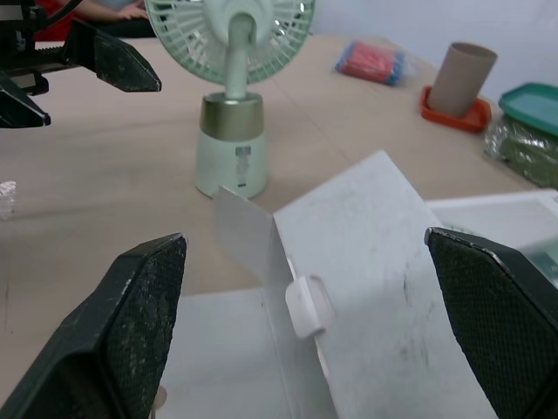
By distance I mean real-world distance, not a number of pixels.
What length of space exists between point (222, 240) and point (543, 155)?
413 mm

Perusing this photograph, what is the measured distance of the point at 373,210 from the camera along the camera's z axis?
190 mm

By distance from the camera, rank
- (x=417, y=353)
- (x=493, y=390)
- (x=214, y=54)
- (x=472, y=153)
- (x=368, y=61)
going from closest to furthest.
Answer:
(x=493, y=390) < (x=417, y=353) < (x=214, y=54) < (x=472, y=153) < (x=368, y=61)

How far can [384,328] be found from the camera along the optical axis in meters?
0.147

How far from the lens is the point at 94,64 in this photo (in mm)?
217

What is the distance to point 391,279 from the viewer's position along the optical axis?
16.2cm

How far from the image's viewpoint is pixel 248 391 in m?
0.217

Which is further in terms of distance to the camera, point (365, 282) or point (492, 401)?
point (365, 282)

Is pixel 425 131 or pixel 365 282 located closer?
pixel 365 282

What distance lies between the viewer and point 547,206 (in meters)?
0.266

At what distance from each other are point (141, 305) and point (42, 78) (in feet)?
0.716

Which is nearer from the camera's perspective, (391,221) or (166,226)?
(391,221)

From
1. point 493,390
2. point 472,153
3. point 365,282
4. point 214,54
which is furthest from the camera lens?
point 472,153

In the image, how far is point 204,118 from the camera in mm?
315

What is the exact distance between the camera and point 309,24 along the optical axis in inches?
11.31

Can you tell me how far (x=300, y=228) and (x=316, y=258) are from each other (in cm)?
2.5

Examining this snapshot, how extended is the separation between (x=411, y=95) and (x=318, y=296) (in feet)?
1.842

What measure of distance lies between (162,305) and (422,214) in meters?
0.144

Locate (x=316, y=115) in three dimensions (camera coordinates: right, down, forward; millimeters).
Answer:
(56, -141, 505)

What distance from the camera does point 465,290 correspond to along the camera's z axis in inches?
3.20

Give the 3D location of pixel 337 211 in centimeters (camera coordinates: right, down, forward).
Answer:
(3.5, 0.1, 19.9)

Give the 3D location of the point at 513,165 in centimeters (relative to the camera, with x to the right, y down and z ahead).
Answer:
(32.0, -6.1, 45.3)

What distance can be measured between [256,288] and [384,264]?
132mm
